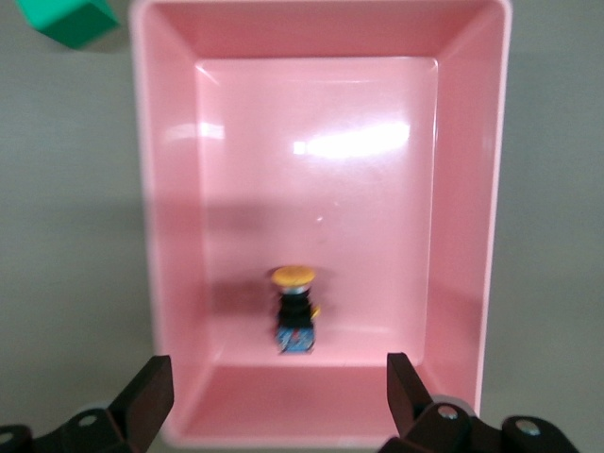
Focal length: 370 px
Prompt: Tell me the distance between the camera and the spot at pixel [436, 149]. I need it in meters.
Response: 0.325 metres

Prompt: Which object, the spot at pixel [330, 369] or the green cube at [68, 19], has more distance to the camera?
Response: the spot at pixel [330, 369]

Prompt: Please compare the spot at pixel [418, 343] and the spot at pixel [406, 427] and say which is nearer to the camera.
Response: the spot at pixel [406, 427]

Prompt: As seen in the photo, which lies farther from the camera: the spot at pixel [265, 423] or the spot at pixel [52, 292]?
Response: the spot at pixel [52, 292]

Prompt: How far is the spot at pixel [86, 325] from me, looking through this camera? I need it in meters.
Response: 0.365 metres

